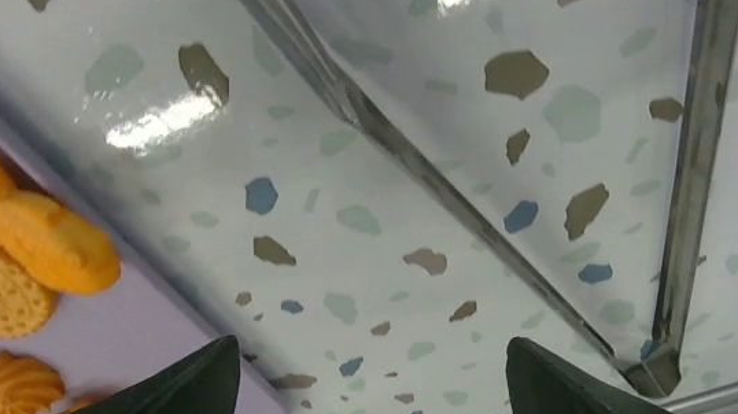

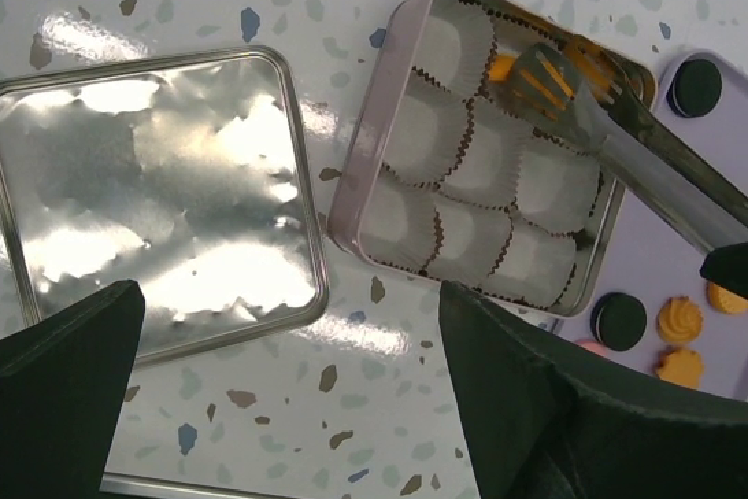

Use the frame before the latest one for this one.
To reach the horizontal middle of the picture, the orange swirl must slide right.
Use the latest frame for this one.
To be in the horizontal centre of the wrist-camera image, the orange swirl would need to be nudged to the left.
